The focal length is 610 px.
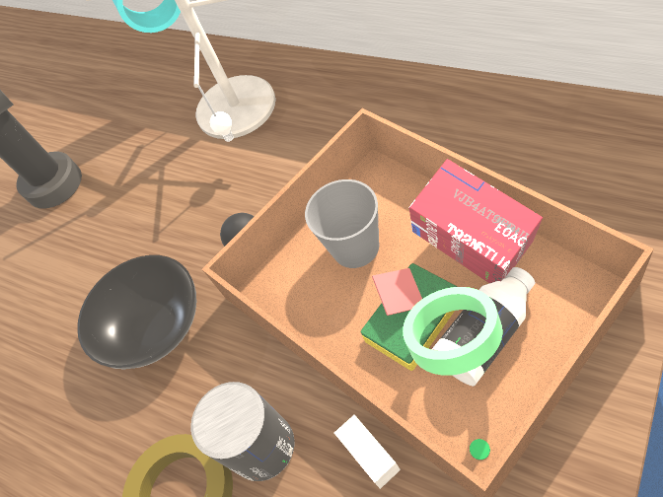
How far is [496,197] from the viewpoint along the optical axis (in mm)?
644

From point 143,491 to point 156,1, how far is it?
88.8 centimetres

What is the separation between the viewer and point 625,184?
2.434ft

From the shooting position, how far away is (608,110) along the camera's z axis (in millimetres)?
808

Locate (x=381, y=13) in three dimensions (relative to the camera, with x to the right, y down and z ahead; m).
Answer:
(0.078, -0.367, 0.946)

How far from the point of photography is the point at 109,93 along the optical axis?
3.543 ft

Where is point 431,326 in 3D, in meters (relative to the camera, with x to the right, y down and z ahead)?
(0.111, 0.087, 0.670)

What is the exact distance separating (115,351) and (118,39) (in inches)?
26.05

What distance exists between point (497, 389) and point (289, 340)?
23.1cm

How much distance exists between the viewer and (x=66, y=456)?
72.8cm

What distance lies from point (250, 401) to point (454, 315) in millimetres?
258

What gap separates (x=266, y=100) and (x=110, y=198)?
283 mm

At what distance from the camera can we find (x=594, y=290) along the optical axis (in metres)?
0.676

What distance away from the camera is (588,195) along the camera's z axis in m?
0.746

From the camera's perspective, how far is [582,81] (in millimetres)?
888

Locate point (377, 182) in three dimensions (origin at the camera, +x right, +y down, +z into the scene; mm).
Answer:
(63, -90, 831)

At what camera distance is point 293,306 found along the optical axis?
759 mm
